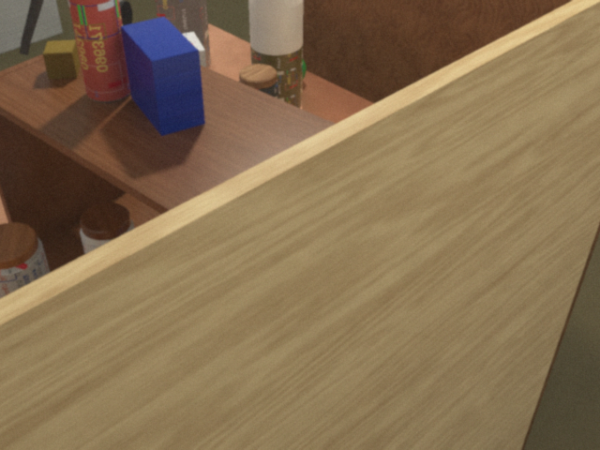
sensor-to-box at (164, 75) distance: 74.3 cm
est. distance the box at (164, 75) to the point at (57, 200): 38.4 cm
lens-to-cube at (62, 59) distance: 86.7 cm
